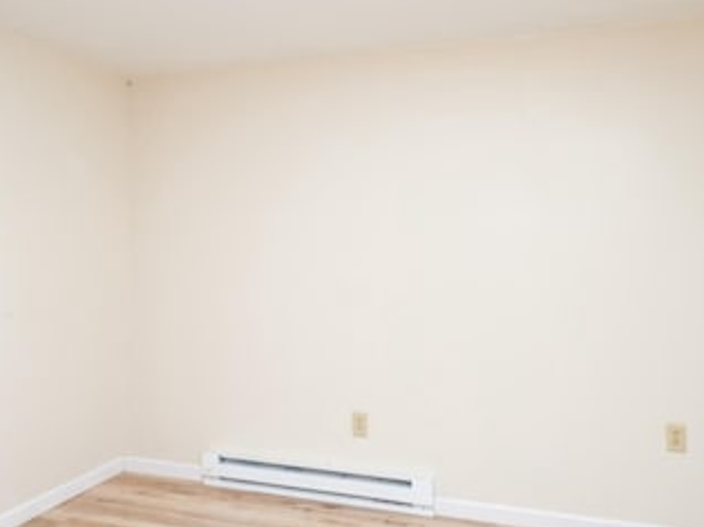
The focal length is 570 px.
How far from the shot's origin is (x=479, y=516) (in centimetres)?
260

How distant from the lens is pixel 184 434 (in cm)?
307

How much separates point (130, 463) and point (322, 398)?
47.5 inches

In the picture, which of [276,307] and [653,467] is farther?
[276,307]

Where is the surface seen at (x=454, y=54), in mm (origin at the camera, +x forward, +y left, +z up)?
(2530, -459, 939)

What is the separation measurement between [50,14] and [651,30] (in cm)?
241

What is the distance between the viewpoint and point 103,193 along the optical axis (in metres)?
2.96

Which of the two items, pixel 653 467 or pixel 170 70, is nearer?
pixel 653 467

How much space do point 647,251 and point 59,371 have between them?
2.68 metres

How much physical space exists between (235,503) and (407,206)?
5.39 feet

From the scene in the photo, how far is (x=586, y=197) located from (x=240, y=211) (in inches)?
64.6

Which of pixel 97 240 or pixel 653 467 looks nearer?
pixel 653 467

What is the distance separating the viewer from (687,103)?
2255mm

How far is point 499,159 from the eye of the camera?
249 centimetres

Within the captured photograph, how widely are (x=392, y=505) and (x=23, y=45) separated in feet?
8.71

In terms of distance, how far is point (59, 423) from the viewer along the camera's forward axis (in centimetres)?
275

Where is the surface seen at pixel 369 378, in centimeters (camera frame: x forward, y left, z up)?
(274, -8, -54)

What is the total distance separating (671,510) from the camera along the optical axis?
2349 millimetres

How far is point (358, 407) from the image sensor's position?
2766 millimetres

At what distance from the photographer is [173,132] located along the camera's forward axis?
3025 mm

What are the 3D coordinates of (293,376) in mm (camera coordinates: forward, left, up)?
(2860, 289, -555)
